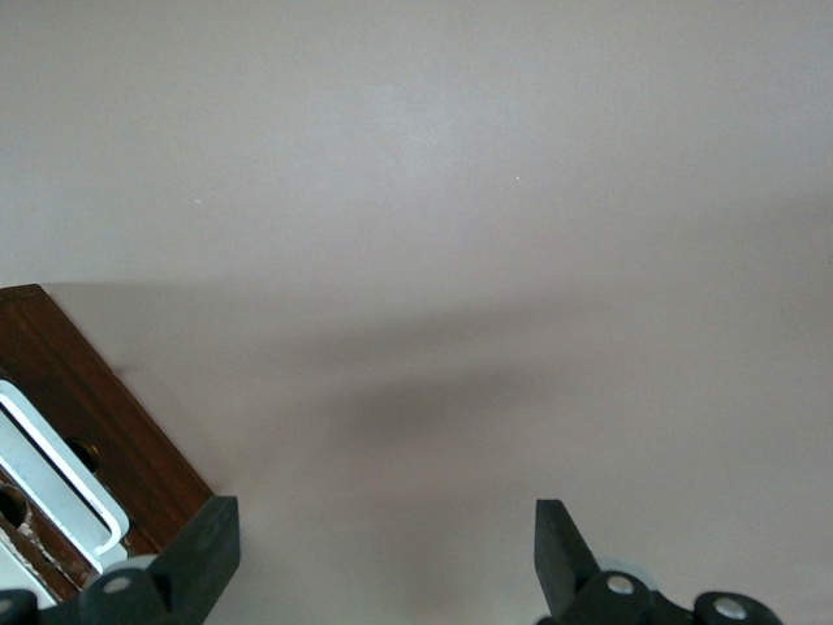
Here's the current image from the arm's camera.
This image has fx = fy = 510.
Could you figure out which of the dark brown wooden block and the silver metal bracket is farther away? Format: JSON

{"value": "dark brown wooden block"}

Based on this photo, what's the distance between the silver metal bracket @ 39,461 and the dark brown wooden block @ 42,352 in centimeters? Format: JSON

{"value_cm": 13.7}

